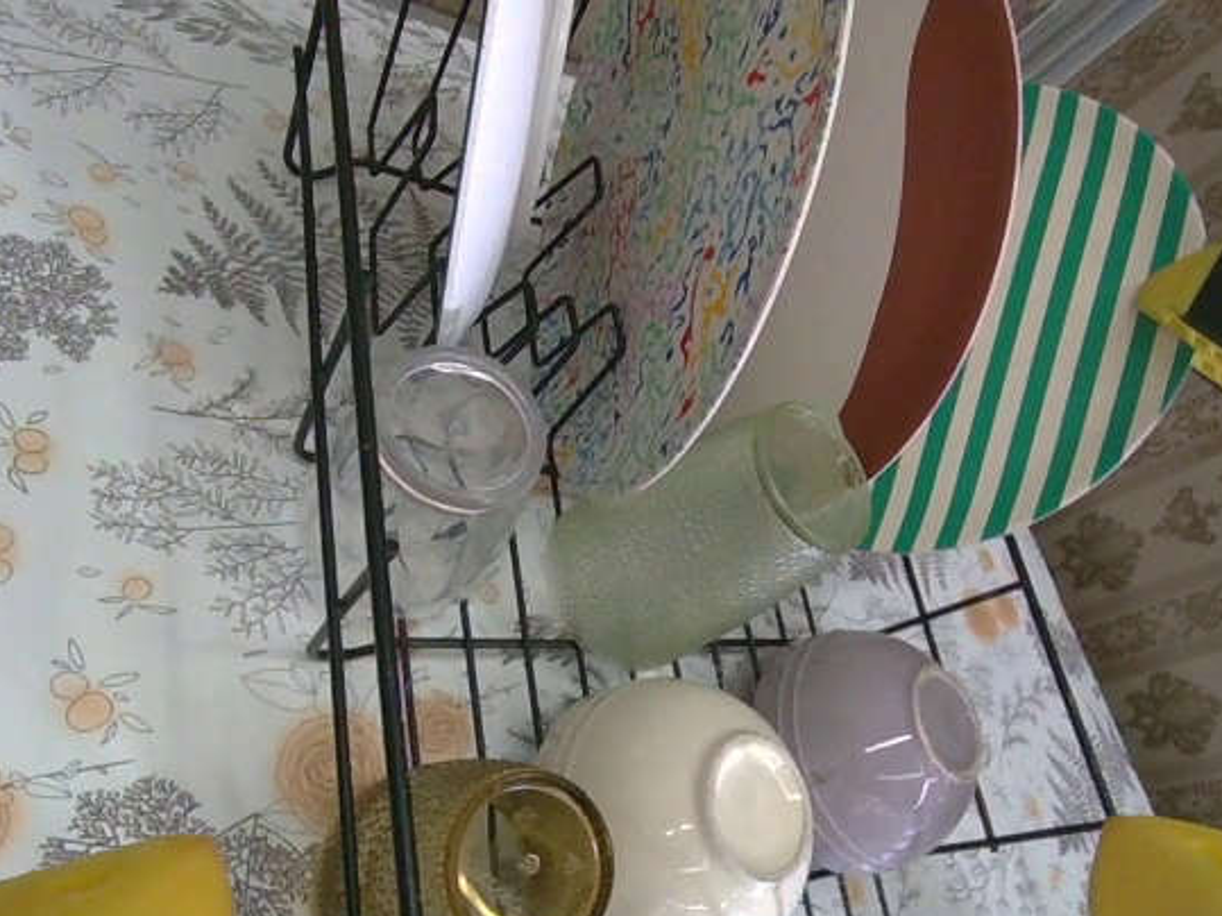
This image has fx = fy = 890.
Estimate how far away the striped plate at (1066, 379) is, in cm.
40.3
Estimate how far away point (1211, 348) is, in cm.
36.1
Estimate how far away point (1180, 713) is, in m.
0.703
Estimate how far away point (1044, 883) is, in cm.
54.3
